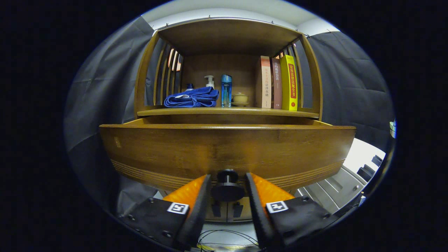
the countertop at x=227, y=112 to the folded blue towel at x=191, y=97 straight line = 6.8 inches.
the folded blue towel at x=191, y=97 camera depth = 14.6 inches.
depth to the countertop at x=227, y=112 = 11.1 inches.
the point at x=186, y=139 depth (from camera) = 5.5 inches.
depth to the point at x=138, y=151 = 5.8 inches.
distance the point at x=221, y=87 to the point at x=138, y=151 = 21.5 inches.
